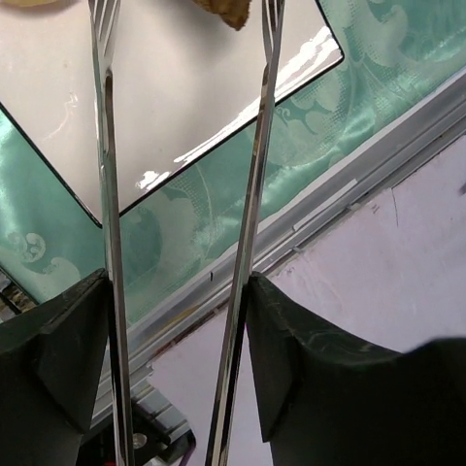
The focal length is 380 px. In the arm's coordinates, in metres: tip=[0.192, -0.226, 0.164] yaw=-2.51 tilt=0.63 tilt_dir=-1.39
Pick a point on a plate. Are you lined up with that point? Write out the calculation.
Plate: at (186, 72)
Spot straight below the gripper: (127, 202)
Offset right in the image ≈ 0.045 m
Offset up in the image ≈ 0.086 m
Image right, in the arm's axes = (cos(yaw), sin(yaw)) = (cos(-2.51), sin(-2.51)) = (-0.807, -0.590)
Image up, in the arm's axes = (-sin(yaw), cos(yaw)) = (0.590, -0.807)
Move = offset right × image right + offset up × image up = 0.045 × (-0.807, -0.590) + 0.086 × (0.590, -0.807) = (0.014, -0.096) m
New position = tip + move = (0.192, -0.226) + (0.014, -0.096) = (0.206, -0.322) m
Length of the move = √(0.014² + (-0.096)²) = 0.097 m
Lined up (within 0.02 m)? 0.097 ≥ 0.02, so no
